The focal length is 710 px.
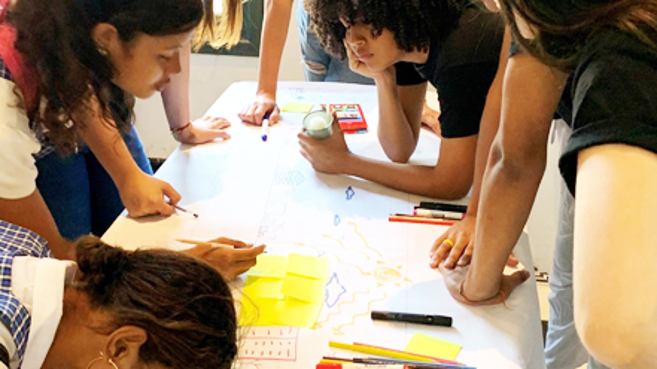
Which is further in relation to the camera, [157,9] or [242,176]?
[242,176]

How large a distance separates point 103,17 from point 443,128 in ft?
2.22

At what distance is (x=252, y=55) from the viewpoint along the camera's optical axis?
3083 mm

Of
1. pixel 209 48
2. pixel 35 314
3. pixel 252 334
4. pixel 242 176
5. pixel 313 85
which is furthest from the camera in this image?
pixel 209 48

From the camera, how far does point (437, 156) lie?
1.62 meters

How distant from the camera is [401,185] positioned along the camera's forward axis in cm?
145

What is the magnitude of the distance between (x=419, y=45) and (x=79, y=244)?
763mm

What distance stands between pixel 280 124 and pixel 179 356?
1.02 meters

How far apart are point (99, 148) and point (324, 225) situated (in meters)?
0.48

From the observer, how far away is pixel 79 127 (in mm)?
1171

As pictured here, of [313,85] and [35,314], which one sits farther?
[313,85]

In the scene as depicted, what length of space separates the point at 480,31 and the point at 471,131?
0.63 feet

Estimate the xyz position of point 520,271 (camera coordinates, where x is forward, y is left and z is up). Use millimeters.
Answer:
(1196, -313, -141)

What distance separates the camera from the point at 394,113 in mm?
1594

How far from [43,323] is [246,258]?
41cm

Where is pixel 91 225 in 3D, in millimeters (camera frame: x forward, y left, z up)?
(1598, 536, -92)

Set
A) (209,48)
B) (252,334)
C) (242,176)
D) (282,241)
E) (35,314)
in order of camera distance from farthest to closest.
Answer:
(209,48) → (242,176) → (282,241) → (252,334) → (35,314)

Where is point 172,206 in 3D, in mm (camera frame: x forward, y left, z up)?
(1364, 301, -41)

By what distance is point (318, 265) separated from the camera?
119cm

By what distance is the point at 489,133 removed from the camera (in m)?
1.31

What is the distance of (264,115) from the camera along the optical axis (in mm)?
1804

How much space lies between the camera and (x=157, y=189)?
4.49ft

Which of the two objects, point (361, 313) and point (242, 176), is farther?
point (242, 176)
